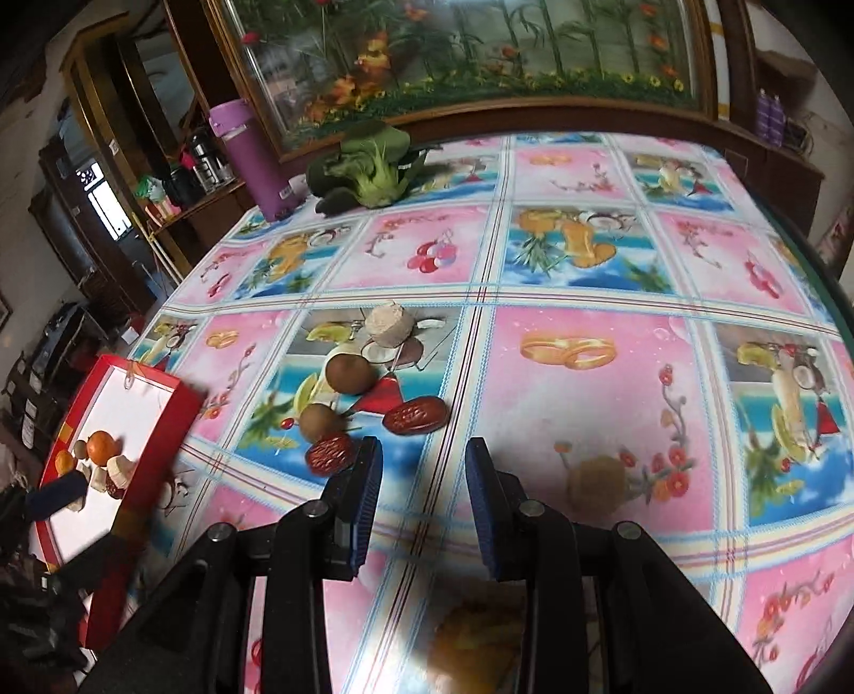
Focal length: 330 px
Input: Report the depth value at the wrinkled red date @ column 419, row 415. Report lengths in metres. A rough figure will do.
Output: 0.15 m
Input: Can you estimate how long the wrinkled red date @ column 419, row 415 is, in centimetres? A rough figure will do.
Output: 3 cm
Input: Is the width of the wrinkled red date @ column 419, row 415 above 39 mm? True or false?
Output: false
